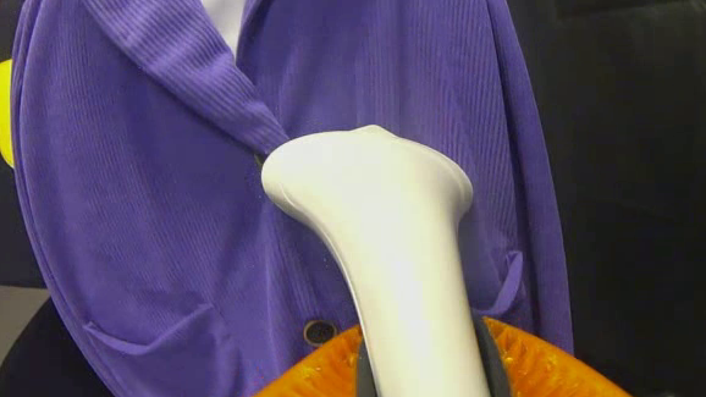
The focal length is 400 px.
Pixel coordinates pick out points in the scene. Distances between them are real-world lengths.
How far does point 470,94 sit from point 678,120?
0.439 meters

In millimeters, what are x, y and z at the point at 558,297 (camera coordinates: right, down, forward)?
(150, 91, 266)

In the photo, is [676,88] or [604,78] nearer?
[676,88]

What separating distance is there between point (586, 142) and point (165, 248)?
684 mm

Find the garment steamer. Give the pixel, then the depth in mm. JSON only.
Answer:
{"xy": [402, 269], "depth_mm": 132}

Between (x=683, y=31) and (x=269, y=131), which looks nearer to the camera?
(x=269, y=131)

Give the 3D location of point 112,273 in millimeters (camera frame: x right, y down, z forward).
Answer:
(-163, 61, 230)

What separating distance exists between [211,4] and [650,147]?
613 millimetres

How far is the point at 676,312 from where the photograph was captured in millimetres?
458

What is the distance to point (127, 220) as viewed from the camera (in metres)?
0.228

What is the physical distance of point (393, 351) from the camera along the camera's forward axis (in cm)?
11.7

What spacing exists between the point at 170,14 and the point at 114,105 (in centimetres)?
7.3

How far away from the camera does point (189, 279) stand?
0.236 m

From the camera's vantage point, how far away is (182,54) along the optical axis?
19.5 cm

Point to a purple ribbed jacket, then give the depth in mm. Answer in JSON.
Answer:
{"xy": [323, 98], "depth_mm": 225}

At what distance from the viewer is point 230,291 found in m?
0.238

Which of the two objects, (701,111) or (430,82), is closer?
(430,82)

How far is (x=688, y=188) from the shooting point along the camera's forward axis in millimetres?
428

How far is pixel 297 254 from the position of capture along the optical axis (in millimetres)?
226
